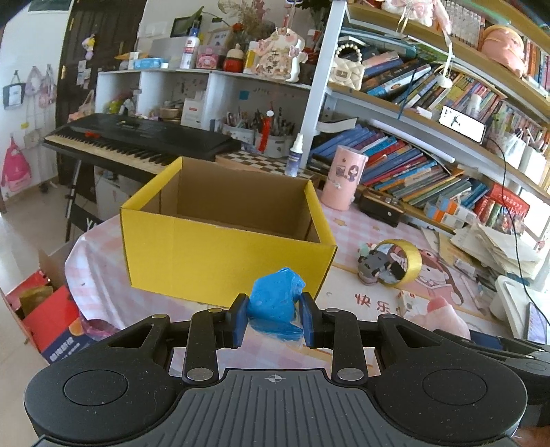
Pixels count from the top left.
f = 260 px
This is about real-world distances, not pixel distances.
How far off is the spot at [153, 241] from the spot at [161, 192]? No need to be exact.
Answer:
approx. 0.12m
What's the depth to the spot at [259, 358]? No need to be exact.
Answer:
approx. 0.29m
How far away does the spot at [388, 48] sit from the point where this was shot? No need to be exact.
Answer:
approx. 0.57m
What depth does the camera see the spot at [196, 35] at? No need to be exact.
Answer:
approx. 0.78m
Let me know the depth of the spot at [277, 23]. No need to be exact.
Answer:
approx. 0.77m
